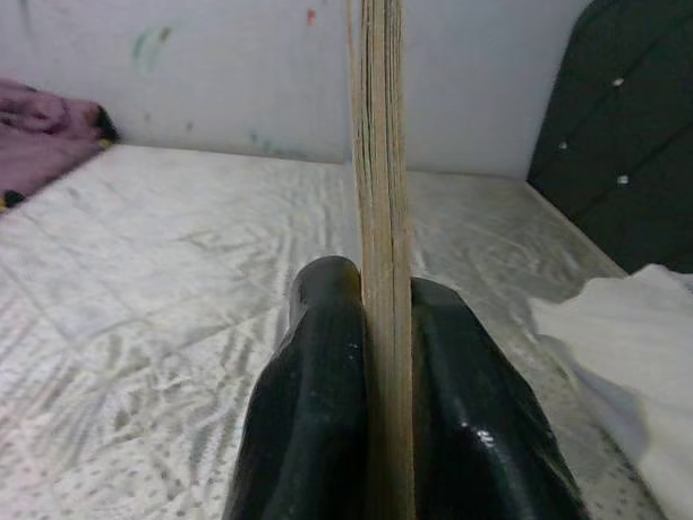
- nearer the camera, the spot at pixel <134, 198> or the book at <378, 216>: book at <378, 216>
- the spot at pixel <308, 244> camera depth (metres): 0.931
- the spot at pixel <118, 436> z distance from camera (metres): 0.512
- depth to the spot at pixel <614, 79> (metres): 1.034
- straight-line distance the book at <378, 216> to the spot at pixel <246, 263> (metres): 0.792
